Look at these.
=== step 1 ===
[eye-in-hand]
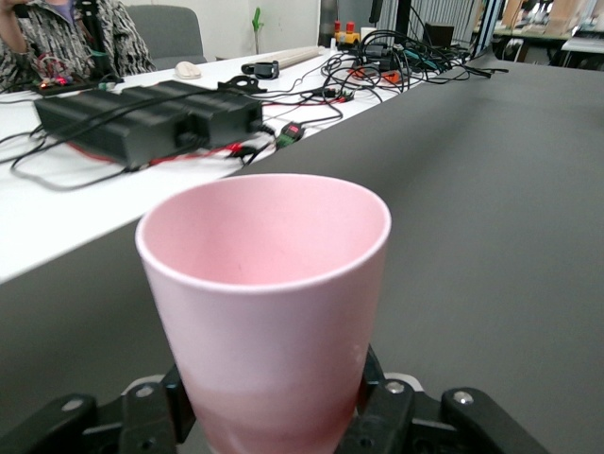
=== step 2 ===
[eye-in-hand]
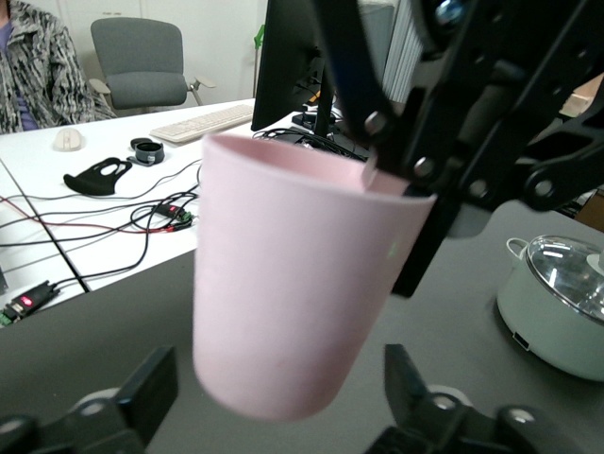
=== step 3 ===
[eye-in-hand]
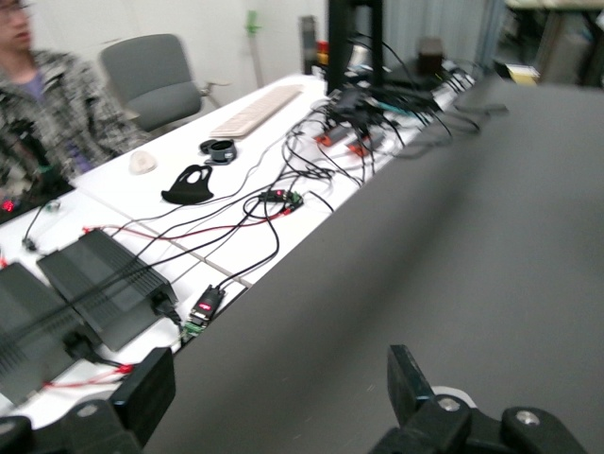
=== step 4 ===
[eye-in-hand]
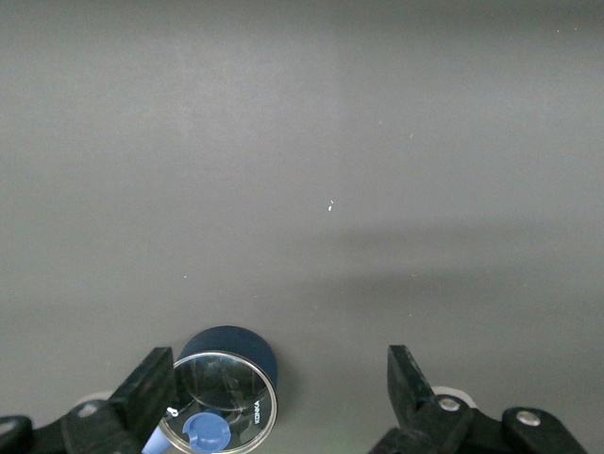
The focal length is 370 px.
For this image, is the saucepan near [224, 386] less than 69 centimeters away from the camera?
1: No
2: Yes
2
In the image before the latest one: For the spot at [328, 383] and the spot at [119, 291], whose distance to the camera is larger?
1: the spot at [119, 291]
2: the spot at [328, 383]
1
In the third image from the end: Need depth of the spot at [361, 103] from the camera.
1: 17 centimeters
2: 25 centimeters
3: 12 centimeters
3
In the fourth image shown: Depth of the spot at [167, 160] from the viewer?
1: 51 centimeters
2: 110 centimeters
1
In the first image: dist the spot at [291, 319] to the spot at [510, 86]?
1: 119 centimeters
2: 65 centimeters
1
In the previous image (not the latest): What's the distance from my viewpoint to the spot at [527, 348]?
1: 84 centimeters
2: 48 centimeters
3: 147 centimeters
2
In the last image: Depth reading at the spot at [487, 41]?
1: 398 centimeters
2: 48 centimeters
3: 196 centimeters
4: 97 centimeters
2
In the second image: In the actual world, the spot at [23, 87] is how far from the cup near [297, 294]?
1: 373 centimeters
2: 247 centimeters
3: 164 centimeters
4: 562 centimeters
3
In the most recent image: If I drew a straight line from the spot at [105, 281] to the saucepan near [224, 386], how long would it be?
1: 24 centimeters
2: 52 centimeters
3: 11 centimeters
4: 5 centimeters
1
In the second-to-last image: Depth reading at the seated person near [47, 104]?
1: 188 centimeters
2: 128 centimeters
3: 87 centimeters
2
